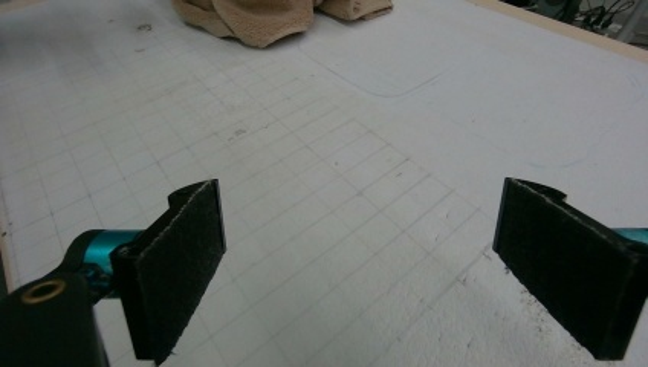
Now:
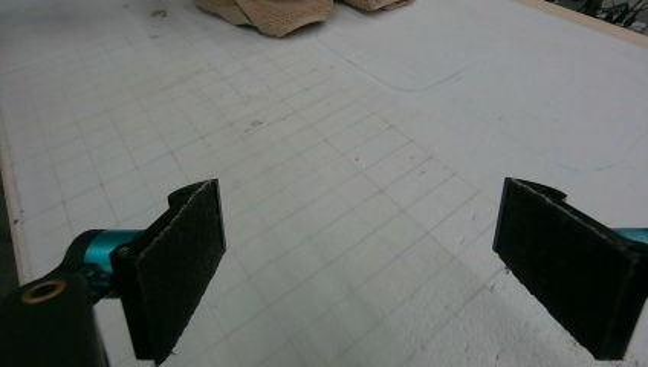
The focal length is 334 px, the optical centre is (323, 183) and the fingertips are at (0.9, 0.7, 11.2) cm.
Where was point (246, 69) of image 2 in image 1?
[230, 79]
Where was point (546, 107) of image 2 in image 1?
[516, 109]
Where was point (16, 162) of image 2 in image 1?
[3, 177]
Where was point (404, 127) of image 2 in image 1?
[381, 131]
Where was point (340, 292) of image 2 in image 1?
[320, 290]
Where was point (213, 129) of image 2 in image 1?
[198, 138]
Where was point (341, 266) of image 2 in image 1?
[322, 265]
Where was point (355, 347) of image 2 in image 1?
[335, 342]
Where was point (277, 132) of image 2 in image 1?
[260, 139]
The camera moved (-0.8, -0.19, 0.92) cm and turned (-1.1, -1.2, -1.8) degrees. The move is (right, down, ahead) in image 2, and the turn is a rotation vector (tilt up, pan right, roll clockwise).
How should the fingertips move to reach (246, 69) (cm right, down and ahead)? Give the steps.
Match in image 1: (230, 79)
Lens distortion: small
Corrected for the turn = (230, 79) rotated by (1.1, 1.2, 1.8) degrees = (240, 70)
Shift in x = 240 - 246 = -6 px, too small to triangulate
Depth ≈ 30.0 cm
Right of the camera = (x - centre x) × depth / focal length = (246 - 323) × 30.0 / 334 = -6.9 cm
Down from the camera = (y - centre y) × depth / focal length = (69 - 183) × 30.0 / 334 = -10.2 cm
Offset = (right, down, depth) - fingertips = (-6.9, -10.2, 30.0) - (0.9, 0.7, 11.2) = (-7.8, -10.9, 18.8) cm
Between the fingers? no
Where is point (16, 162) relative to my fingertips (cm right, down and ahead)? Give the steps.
Match in image 1: (3, 177)
Lens distortion: small
Corrected for the turn = (3, 177) rotated by (1.1, 1.2, 1.8) degrees = (16, 161)
Shift in y = 161 - 162 = -1 px, too small to triangulate
Depth ≈ 23.2 cm
Right of the camera ≈ -21.6 cm
Down from the camera ≈ -1.4 cm
Offset = (right, down, depth) - fingertips = (-21.6, -1.4, 23.2) - (0.9, 0.7, 11.2) = (-22.5, -2.1, 12.0) cm
Between the fingers? no
